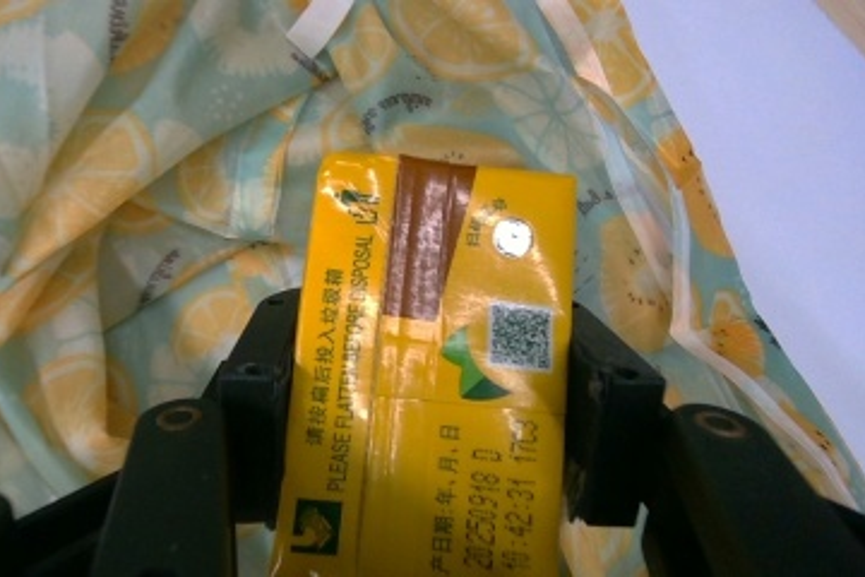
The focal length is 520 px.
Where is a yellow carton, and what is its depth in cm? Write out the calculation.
Location: (419, 496)
Opposite edges: (297, 362), (563, 380)
Apparent span = sqrt((563 - 297)**2 + (380 - 362)**2) = 267 px
Actual span ~ 4.1 cm
Distance from the camera = focal length * actual span / apparent span = 520 * 4.1 / 267 = 8.0 cm
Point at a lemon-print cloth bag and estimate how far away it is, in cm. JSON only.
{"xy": [97, 135], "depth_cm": 13.1}
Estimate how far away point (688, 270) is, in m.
0.160
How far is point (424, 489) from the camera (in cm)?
7.6
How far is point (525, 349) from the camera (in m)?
0.081
